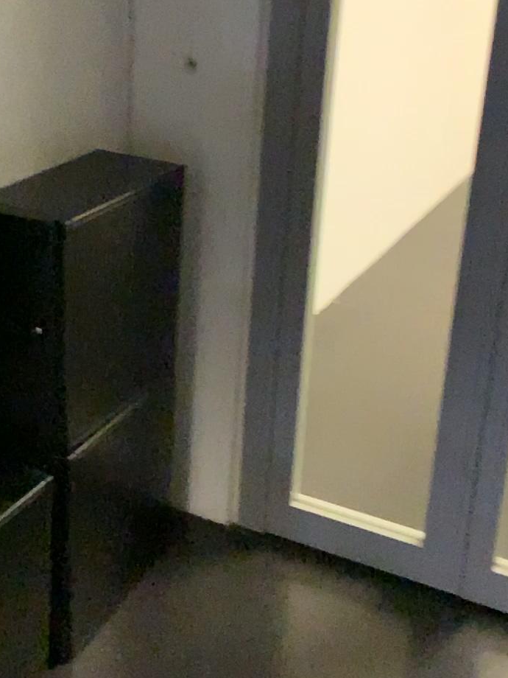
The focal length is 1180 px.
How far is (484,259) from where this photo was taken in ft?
7.66

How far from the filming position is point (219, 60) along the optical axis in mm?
2382

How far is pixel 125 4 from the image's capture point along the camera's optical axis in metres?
2.42

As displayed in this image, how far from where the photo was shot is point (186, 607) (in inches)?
100

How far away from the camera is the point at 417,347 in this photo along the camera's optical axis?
12.7ft

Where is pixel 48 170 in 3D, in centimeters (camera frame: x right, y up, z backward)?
(-41, 33, -229)

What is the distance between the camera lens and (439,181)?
16.3 ft

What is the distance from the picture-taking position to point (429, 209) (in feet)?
16.2

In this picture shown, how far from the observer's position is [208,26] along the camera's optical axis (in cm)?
237

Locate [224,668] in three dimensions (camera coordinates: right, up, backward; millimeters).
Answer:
(-60, -649, -2386)

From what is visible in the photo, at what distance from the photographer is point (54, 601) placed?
2220mm

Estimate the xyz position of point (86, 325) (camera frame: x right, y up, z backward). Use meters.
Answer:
(-0.32, 0.03, -2.27)
